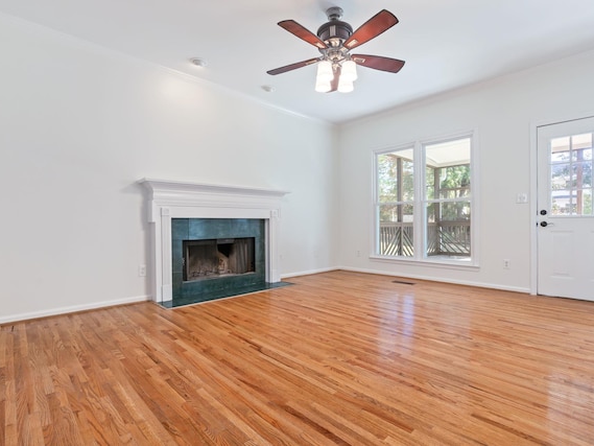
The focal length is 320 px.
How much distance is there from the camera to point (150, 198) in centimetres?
375

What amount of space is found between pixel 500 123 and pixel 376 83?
1.74 metres

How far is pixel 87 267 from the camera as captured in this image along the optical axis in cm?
342

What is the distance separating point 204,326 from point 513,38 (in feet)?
13.5

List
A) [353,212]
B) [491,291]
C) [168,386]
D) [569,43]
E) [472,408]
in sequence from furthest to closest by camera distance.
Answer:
[353,212], [491,291], [569,43], [168,386], [472,408]

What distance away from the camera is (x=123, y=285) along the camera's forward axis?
3655mm

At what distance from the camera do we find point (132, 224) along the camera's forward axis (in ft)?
12.2

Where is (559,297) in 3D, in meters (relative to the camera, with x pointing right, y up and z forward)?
(3.11, -0.88, 3.63)

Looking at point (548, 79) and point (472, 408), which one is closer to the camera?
point (472, 408)

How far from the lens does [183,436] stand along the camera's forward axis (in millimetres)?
1374

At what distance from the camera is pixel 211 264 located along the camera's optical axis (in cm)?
446

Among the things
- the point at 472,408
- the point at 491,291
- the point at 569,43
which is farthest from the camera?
the point at 491,291

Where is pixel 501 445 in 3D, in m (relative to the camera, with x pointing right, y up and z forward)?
(0.82, -0.89, 1.24)

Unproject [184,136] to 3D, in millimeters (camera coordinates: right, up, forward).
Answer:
(-1439, 1112, 4148)

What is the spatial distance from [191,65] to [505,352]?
13.9 feet

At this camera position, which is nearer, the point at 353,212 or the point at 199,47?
the point at 199,47

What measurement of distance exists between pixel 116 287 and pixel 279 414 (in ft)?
9.29

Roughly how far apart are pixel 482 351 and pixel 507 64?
11.2ft

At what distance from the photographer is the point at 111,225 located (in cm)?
356

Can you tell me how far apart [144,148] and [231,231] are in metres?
1.46

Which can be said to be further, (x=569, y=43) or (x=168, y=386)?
(x=569, y=43)

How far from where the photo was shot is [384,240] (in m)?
5.71

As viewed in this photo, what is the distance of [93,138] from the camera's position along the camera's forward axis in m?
3.46
